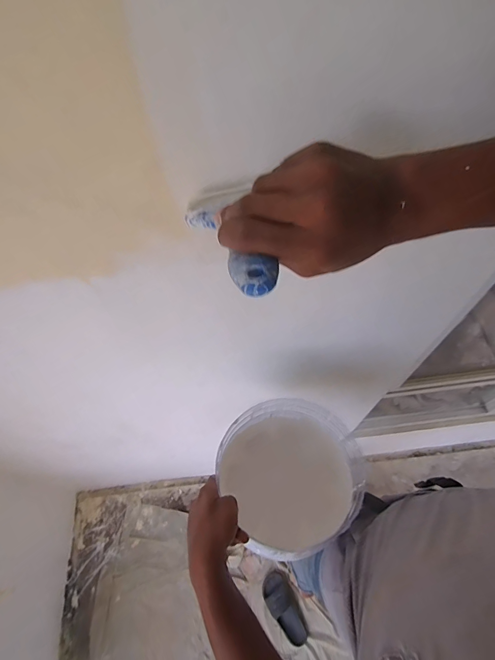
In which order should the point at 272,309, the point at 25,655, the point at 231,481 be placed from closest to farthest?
the point at 231,481 < the point at 272,309 < the point at 25,655

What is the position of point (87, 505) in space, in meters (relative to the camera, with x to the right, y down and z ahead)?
(-0.884, 0.971, 1.926)

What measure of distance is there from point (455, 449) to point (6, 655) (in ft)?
7.456

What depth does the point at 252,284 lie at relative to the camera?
0.209 meters

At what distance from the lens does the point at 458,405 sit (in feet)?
5.105

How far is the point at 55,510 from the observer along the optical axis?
1.740 m

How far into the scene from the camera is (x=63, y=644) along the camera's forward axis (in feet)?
5.122

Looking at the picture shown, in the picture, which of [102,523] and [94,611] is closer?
[94,611]

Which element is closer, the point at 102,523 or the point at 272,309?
the point at 272,309

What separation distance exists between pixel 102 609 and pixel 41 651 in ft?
0.852

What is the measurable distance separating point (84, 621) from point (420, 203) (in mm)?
2176

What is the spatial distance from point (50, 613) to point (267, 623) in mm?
974

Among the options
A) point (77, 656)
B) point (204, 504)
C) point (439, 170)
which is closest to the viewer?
point (439, 170)

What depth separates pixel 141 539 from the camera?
1.822m

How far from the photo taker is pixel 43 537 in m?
1.622

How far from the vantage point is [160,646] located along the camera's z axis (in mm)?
1566

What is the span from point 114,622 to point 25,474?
0.813 meters

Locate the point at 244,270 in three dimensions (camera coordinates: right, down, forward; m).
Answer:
(-0.002, -0.037, 0.218)

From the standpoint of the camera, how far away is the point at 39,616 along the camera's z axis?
58.51 inches

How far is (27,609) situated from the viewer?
4.728 ft

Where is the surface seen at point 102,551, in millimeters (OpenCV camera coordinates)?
(-747, 1143, 1798)

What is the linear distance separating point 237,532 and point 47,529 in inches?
63.81

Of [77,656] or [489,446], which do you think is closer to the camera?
[77,656]
